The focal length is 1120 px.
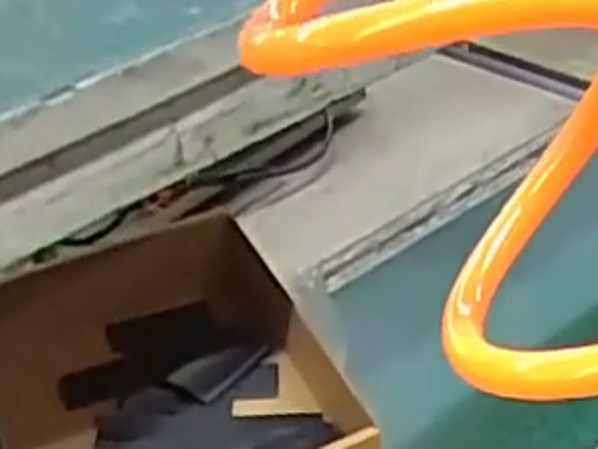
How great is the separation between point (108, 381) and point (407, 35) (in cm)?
54.7

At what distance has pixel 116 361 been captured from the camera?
0.708 meters

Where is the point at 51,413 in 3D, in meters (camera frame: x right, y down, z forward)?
(-0.141, 0.110, 0.672)

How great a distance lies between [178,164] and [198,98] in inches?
1.20

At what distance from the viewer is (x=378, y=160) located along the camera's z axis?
1121 millimetres

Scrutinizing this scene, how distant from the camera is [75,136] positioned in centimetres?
43.2

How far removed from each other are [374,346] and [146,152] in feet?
1.675

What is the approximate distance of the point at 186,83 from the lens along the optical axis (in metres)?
0.448

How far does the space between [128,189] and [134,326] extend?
282 mm

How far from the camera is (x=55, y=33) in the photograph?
472mm

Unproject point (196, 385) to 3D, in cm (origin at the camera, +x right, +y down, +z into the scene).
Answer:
(-5.9, 9.6, 67.5)

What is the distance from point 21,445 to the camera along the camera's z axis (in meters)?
0.643

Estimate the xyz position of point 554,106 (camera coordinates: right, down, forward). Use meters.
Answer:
(0.278, -0.129, 1.205)

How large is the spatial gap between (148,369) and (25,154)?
0.308 meters

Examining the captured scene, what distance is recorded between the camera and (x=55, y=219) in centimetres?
44.5

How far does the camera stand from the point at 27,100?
16.73 inches

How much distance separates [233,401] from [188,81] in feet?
0.894

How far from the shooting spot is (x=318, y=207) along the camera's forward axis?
45.14 inches
